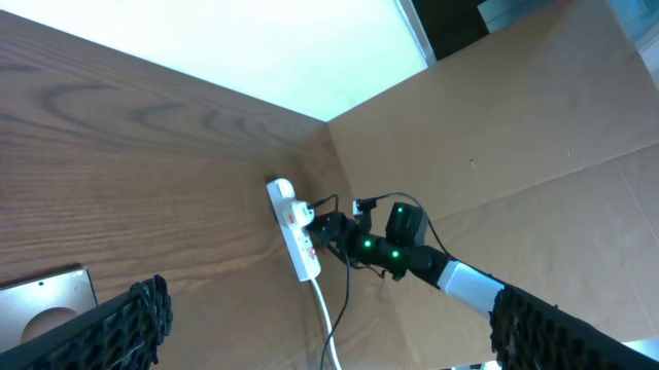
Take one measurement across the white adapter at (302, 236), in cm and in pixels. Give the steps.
Physical size ≈ 20.2 cm
Edge pixels: (282, 179), (317, 275)
Size in the image = sqrt((317 - 282)^2 + (275 - 179)^2) = 102 px
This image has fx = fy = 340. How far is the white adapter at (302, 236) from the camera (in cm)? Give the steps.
Depth = focal length * physical size / size in the image = 340 * 20.2 / 102 = 67.3 cm
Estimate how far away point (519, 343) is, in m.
0.084
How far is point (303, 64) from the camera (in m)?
0.694
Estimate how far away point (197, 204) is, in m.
0.494
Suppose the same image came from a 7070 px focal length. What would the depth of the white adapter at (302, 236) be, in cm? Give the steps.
Depth = focal length * physical size / size in the image = 7070 * 20.2 / 102 = 1400.1 cm
